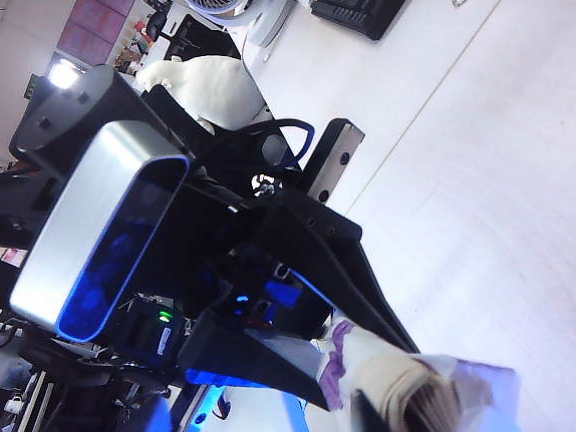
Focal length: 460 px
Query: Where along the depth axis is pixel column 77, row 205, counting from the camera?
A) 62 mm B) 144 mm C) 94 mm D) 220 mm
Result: B
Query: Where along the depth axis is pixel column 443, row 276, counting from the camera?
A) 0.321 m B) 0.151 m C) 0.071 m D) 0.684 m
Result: A
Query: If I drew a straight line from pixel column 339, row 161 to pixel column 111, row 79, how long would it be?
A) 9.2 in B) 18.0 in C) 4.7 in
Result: C
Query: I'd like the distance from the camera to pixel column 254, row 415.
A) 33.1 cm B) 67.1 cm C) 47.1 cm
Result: C
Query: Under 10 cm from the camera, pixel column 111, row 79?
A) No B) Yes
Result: A
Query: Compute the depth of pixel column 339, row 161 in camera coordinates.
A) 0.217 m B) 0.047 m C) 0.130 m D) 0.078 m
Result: A
